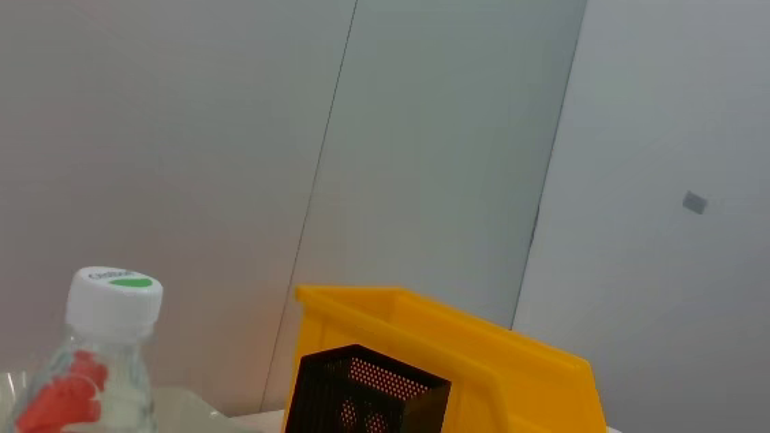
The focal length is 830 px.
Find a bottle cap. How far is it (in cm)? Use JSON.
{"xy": [112, 306], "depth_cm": 28.3}
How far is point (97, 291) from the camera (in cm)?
28.3
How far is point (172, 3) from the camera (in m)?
0.570
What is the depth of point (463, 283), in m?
0.948
